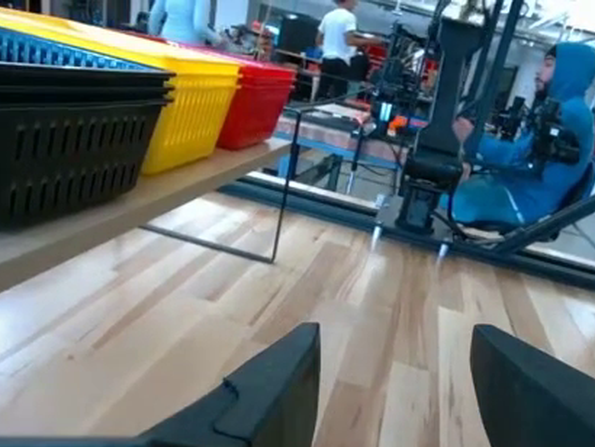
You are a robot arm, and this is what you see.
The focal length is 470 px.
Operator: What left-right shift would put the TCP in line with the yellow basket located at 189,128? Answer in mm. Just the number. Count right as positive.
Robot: -126
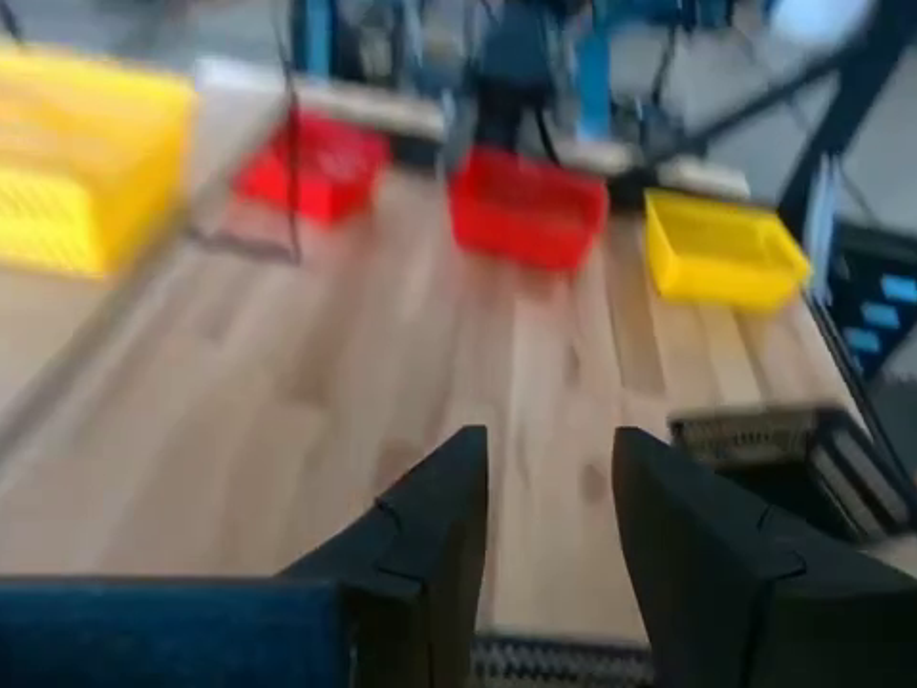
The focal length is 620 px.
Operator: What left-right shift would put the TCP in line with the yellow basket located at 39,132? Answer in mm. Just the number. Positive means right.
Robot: -263
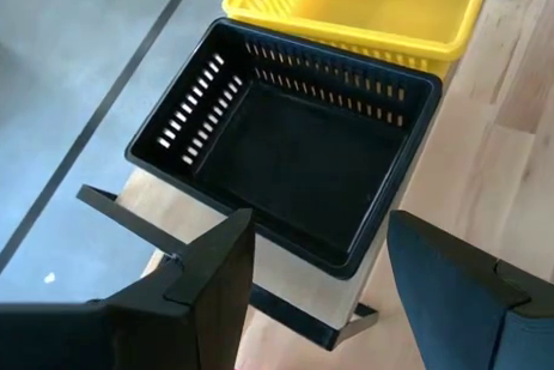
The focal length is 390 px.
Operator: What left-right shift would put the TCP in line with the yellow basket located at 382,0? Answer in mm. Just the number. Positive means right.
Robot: 57
